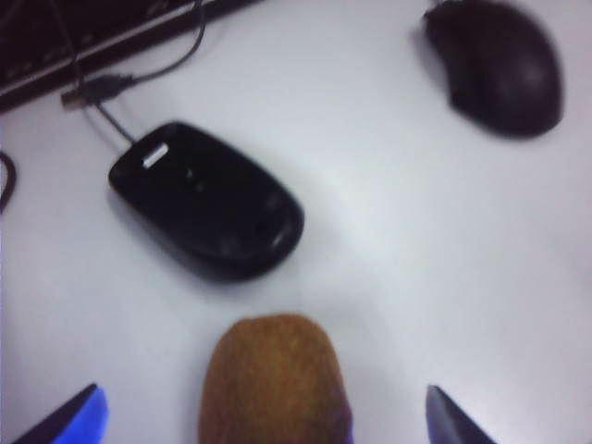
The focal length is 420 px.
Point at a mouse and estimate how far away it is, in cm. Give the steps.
Location: (215, 207)
Endpoints: (170, 246), (245, 156)
Apparent size = √((245 − 170)² + (246 − 156)²) = 117 px
Actual size ≈ 5.3 cm
Depth = focal length × actual size ÷ apparent size = 420 × 5.3 ÷ 117 = 19.0 cm
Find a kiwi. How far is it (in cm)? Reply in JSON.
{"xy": [274, 390], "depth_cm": 12.8}
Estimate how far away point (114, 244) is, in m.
0.216
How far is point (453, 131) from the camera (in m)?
0.253
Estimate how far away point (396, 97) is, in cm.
26.9
